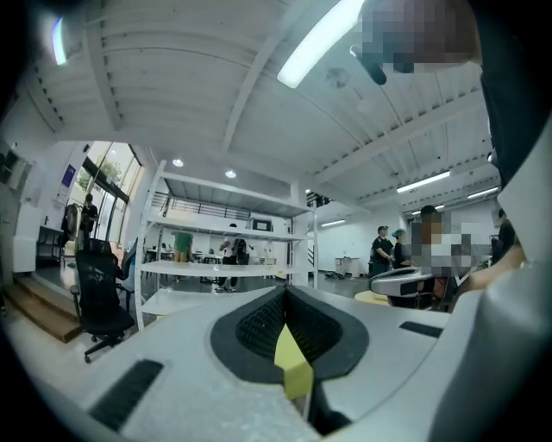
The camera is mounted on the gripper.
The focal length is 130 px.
Q1. What is the distance between the camera and the point at (383, 191) (feet)? No need to be exact.
A1. It's roughly 10 ft from the lens.

Q2. Camera distance of the point at (201, 120) (feet)? No need to be exact.
A2. The depth is 5 ft.

Q3. From the camera's point of view, is the point at (289, 129) or the point at (193, 281) farther away?
A3. The point at (193, 281), by depth.

Q4. Verify: the point at (188, 144) has smaller depth from the camera than the point at (280, 104). Yes or no?
A4. no

Q5. Find the depth of the point at (358, 262). Give it in feet. No need to be exact.
A5. 14 ft from the camera.

Q6. how far the point at (201, 120) from the point at (383, 191)
Give it in feet. No need to be exact.
A6. Around 14 ft, point to point.

